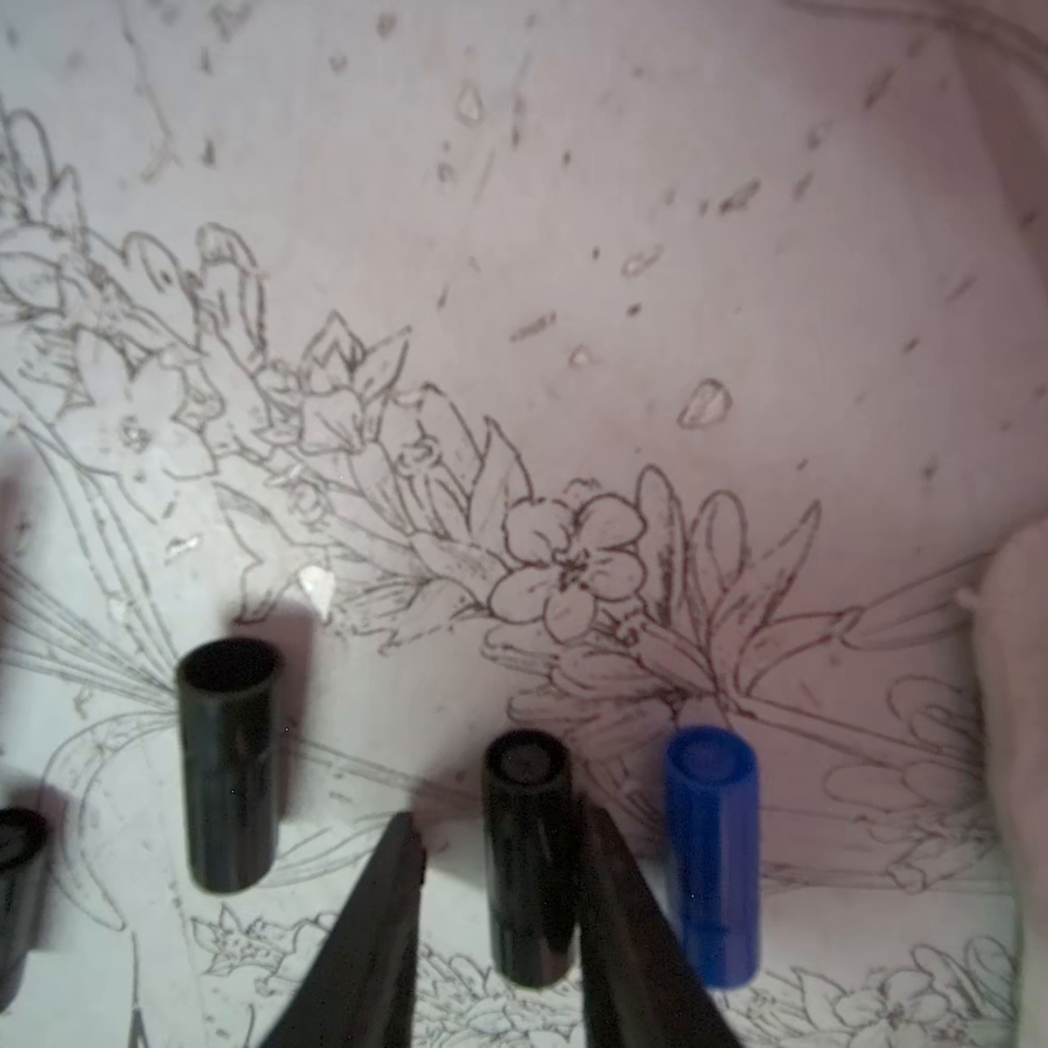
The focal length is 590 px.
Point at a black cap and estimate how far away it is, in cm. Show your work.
Pixel: (231, 671)
Edges: (229, 638), (229, 892)
Span in the image = 892 − 638 = 254 px
Actual span ≈ 3.5 cm
Distance from the camera = focal length × actual span / span in the image = 590 × 3.5 / 254 = 8.1 cm
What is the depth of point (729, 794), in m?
0.080
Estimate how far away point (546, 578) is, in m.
0.083
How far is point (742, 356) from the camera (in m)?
0.073
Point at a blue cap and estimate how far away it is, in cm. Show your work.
Pixel: (709, 754)
Edges: (672, 858), (760, 856)
Span in the image = √((760 − 672)² + (858 − 856)²) = 88 px
Actual span ≈ 1.2 cm
Distance from the camera = focal length × actual span / span in the image = 590 × 1.2 / 88 = 8.0 cm
